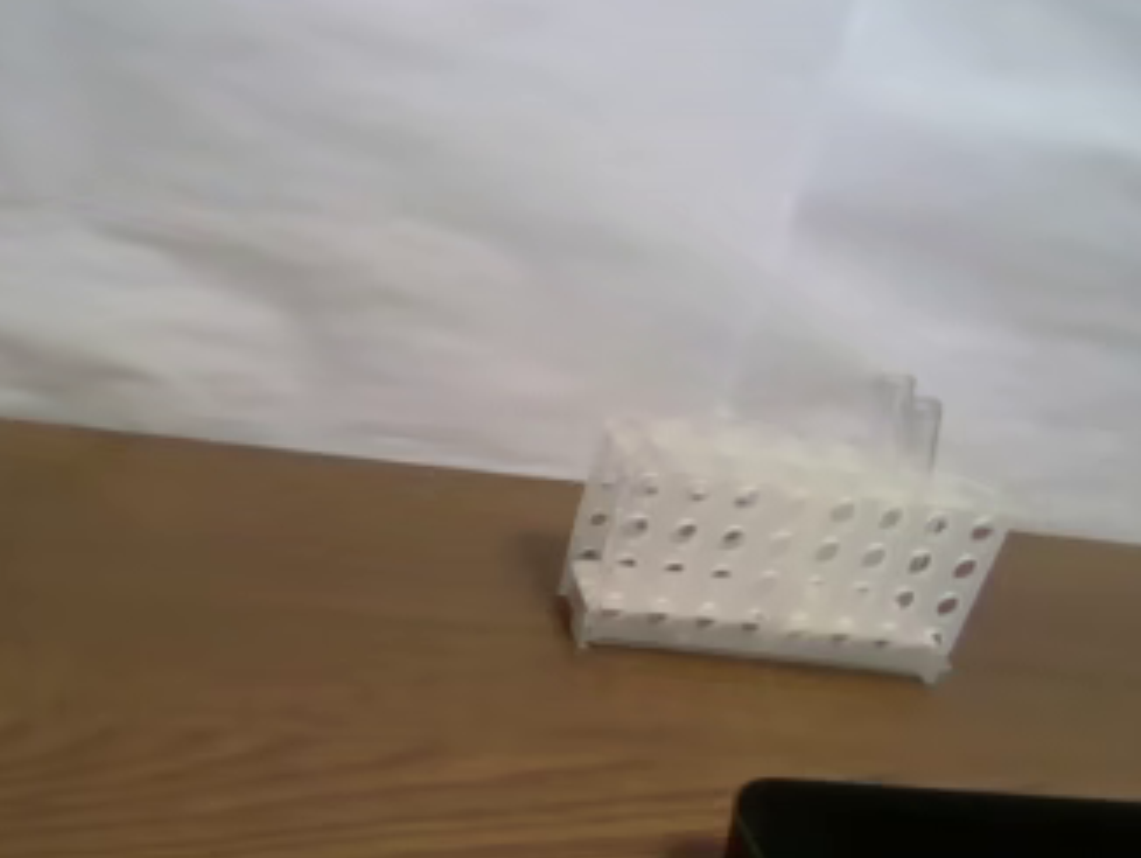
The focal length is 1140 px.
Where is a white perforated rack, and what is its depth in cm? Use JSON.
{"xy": [778, 548], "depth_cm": 49.1}
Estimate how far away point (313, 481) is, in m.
0.61
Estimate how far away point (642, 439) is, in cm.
48.8
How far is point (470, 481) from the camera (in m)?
0.65
